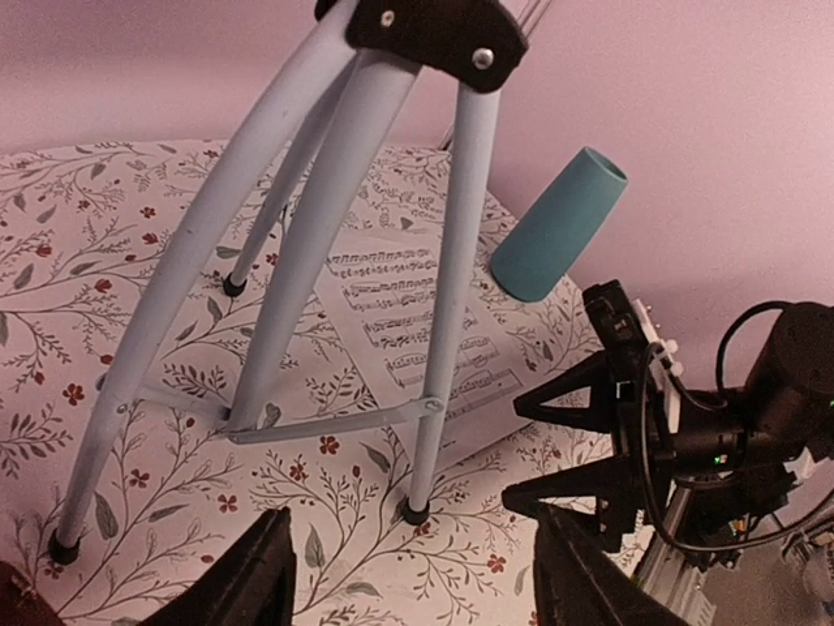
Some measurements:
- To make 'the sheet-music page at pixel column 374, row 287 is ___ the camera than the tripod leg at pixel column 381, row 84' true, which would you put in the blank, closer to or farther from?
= farther from
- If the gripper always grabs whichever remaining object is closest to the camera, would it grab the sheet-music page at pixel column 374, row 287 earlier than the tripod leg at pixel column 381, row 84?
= no
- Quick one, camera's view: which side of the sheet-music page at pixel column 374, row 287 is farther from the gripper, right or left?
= left
